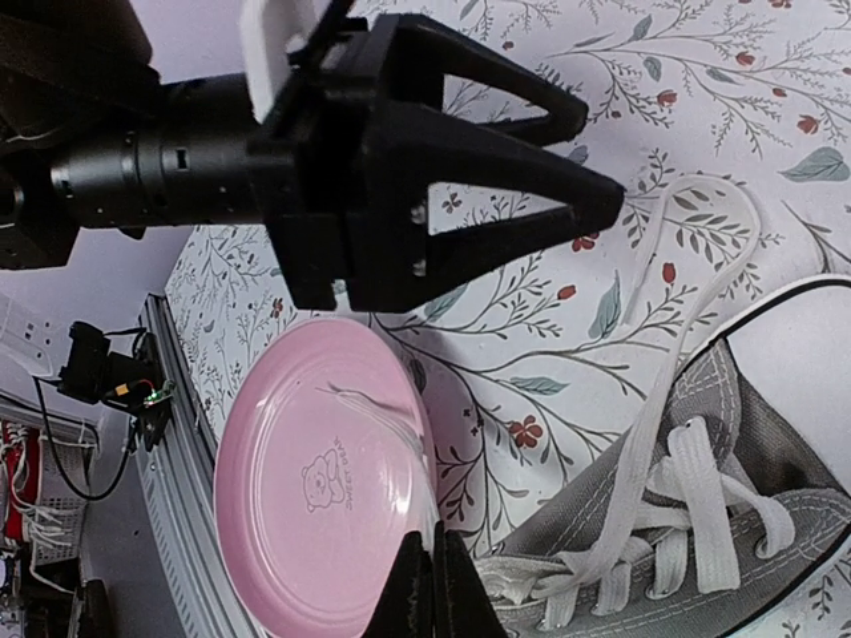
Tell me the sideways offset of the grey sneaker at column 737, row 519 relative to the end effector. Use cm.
right by 7.9 centimeters

